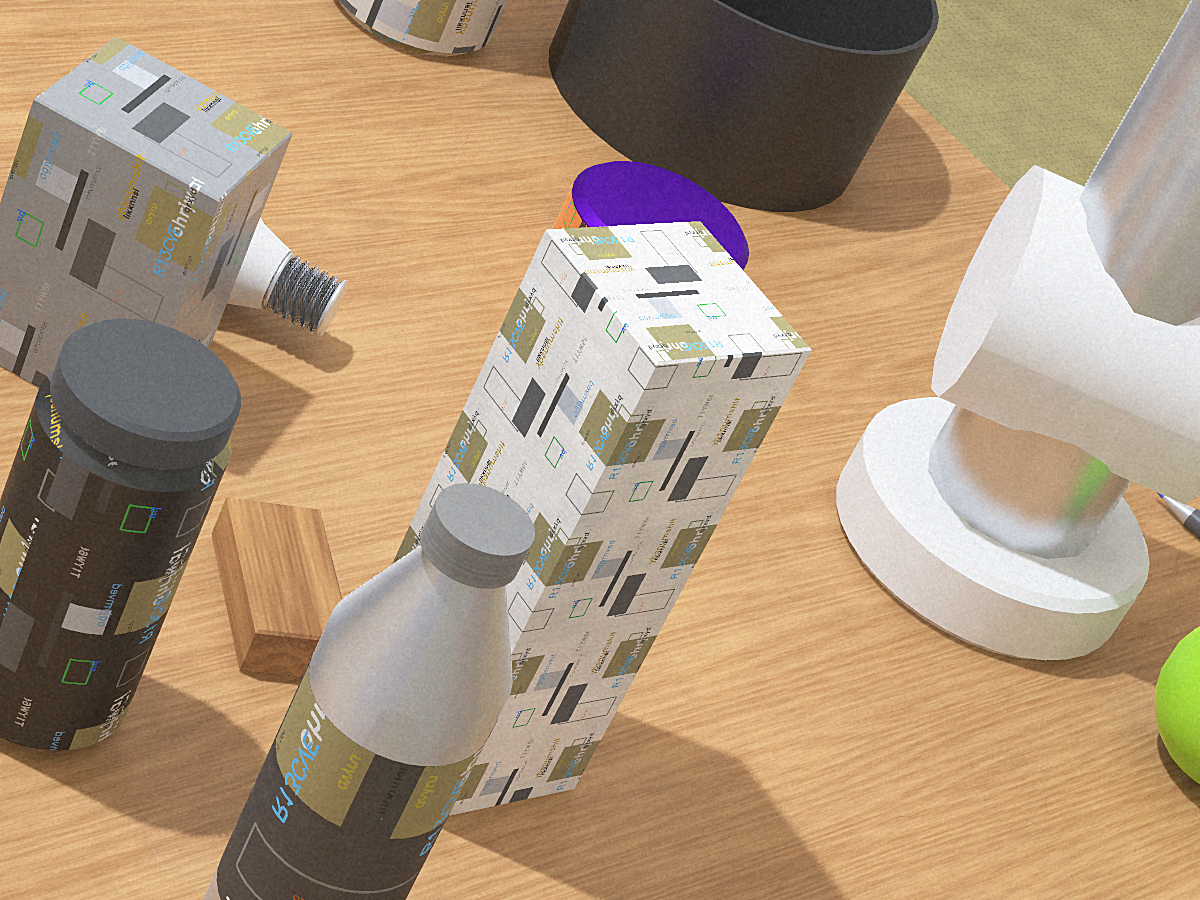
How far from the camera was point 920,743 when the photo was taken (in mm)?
1114

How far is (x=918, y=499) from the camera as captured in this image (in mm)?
1179

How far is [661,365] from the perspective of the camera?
86.3cm

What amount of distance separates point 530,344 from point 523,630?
0.304 feet

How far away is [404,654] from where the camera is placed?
2.690 ft

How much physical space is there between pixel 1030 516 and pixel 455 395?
0.238 meters

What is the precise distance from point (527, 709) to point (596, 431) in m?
0.120

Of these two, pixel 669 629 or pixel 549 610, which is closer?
pixel 549 610

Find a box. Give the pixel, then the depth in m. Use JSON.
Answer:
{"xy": [127, 205], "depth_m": 1.022}

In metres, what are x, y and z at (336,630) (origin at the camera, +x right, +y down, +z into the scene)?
(-0.076, 0.052, 0.835)

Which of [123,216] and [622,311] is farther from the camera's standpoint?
[123,216]

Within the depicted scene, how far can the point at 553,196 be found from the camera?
132.3 centimetres

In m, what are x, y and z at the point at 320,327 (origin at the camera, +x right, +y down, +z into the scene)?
(-0.110, -0.048, 1.137)

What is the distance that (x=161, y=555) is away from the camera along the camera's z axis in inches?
34.83

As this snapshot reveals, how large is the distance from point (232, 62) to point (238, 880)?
0.526 meters

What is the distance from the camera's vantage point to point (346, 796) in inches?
33.19

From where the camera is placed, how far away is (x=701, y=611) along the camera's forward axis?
1125 millimetres
